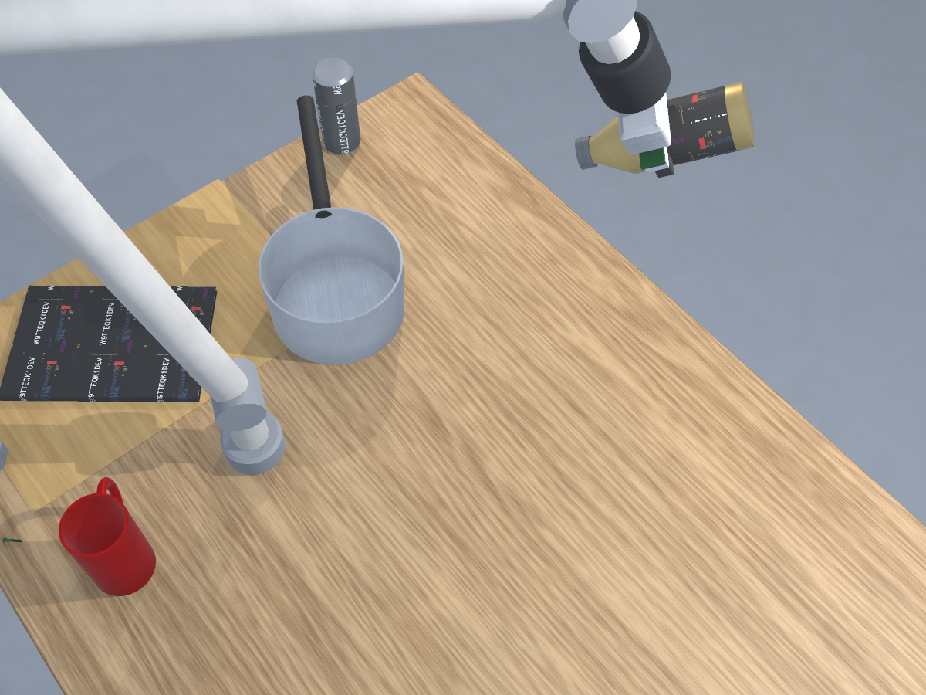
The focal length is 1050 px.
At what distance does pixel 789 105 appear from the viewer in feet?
8.270

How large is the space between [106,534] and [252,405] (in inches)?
8.83

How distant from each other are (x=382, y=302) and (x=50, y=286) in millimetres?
442

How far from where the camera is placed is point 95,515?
108.7cm

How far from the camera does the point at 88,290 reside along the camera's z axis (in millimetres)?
1317

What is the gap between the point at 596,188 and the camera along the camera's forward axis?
2.379m

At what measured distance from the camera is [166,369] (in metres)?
1.255

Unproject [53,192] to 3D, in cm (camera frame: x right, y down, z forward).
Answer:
(-30.2, -11.4, 77.4)

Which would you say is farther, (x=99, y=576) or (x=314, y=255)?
(x=314, y=255)

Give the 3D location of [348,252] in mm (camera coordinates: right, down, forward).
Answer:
(-147, -122, 1346)

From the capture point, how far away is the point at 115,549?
1031 mm

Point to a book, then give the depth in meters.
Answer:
[96,349], 1.270 meters

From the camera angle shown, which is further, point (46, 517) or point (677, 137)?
point (46, 517)

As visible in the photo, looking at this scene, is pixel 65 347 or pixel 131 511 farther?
pixel 65 347

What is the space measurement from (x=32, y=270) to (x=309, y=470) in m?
1.326

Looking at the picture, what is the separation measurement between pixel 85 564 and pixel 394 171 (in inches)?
26.29

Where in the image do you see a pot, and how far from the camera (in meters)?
(332, 272), 1.340 meters

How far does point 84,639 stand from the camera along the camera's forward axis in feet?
3.581

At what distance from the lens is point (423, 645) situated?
42.89 inches
